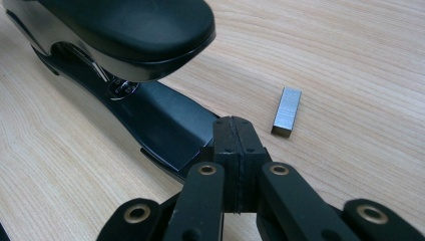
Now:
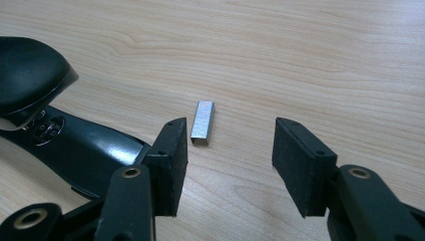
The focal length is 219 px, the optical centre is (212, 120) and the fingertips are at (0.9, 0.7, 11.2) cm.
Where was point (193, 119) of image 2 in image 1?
[276, 107]
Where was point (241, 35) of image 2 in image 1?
[334, 22]
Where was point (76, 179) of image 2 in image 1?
[147, 141]
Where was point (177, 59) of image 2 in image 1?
[259, 37]
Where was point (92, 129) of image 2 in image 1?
[167, 94]
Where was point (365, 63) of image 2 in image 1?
out of view
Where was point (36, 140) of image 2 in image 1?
[111, 93]
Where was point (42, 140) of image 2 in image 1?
[117, 94]
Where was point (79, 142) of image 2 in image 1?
[152, 104]
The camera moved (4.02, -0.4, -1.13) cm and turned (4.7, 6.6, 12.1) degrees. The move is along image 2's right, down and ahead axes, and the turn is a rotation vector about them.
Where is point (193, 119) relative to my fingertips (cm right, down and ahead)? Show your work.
In image 1: (276, 107)
Lens distortion: small
Without the rotation = (276, 107) rotated by (-4.7, -6.6, -12.1) degrees = (247, 115)
Parallax in x = 247 − 193 = 54 px
Pixels from centre = 247 − 212 = 35 px
Depth = (focal length × move right − pixels from centre × move ahead) ÷ parallax = (219 × 4.02 − 35 × (-1.13)) ÷ 54 = (880.38 − (-39.55)) ÷ 54 = 919.93 ÷ 54 = 17.0 cm
Right of the camera = (x − centre x) × depth ÷ focal length = (193 − 212) × 17.0 ÷ 219 = -1.5 cm
Down from the camera = (y − centre y) × depth ÷ focal length = (119 − 120) × 17.0 ÷ 219 = -0.1 cm
From the fingertips = (right, down, depth) − fingertips = (-1.5, -0.1, 17.0) − (0.9, 0.7, 11.2) = (-2.4, -0.8, 5.8) cm
Would closing now pinch that exact spot? no
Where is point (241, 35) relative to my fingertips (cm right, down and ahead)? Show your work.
In image 1: (334, 22)
Lens distortion: small
Without the rotation = (334, 22) rotated by (-4.7, -6.6, -12.1) degrees = (280, 28)
Parallax in x = 280 − 241 = 39 px
Pixels from centre = 280 − 212 = 68 px
Depth = (focal length × move right − pixels from centre × move ahead) ÷ parallax = (219 × 4.02 − 68 × (-1.13)) ÷ 39 = (880.38 − (-76.84)) ÷ 39 = 957.22 ÷ 39 = 24.5 cm
Right of the camera = (x − centre x) × depth ÷ focal length = (241 − 212) × 24.5 ÷ 219 = 3.2 cm
Down from the camera = (y − centre y) × depth ÷ focal length = (35 − 120) × 24.5 ÷ 219 = -9.5 cm
From the fingertips = (right, down, depth) − fingertips = (3.2, -9.5, 24.5) − (0.9, 0.7, 11.2) = (2.3, -10.2, 13.3) cm
Would closing now pinch that exact spot? no
